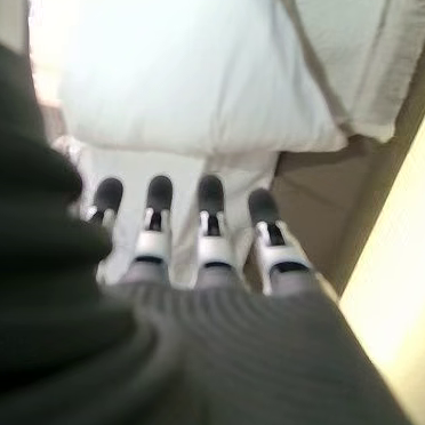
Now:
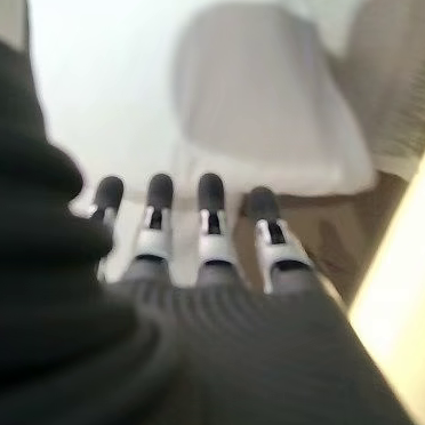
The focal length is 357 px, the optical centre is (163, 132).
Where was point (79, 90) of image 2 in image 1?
[151, 90]
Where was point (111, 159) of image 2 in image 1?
[169, 133]
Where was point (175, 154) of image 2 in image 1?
[205, 128]
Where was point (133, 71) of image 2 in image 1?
[181, 76]
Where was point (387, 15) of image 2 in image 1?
[361, 23]
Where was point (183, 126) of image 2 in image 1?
[209, 109]
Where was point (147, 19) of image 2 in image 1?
[189, 42]
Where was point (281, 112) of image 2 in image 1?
[270, 97]
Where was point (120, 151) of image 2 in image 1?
[174, 128]
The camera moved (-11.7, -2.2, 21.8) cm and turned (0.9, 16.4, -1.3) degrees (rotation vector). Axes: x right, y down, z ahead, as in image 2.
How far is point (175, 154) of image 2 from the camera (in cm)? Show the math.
Match in image 1: (205, 128)
Lens distortion: small
With the camera's turn undone = (205, 128) rotated by (-0.9, -16.4, 1.3) degrees = (102, 133)
Parallax in x = 102 − 175 = -73 px
Pixels from centre = 102 − 163 = -61 px
Depth = (focal length × move right − pixels from centre × move ahead) ÷ parallax = (357 × (-11.7) − (-61) × 21.8) ÷ (-73) = (-4176.9 − (-1329.8)) ÷ (-73) = -2847.1 ÷ (-73) = 39.0 cm
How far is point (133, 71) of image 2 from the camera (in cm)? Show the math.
Match in image 1: (181, 76)
Lens distortion: small
With the camera's turn undone = (181, 76) rotated by (-0.9, -16.4, 1.3) degrees = (79, 80)
Parallax in x = 79 − 133 = -54 px
Pixels from centre = 79 − 163 = -84 px
Depth = (focal length × move right − pixels from centre × move ahead) ÷ parallax = (357 × (-11.7) − (-84) × 21.8) ÷ (-54) = (-4176.9 − (-1831.2)) ÷ (-54) = -2345.7 ÷ (-54) = 43.4 cm
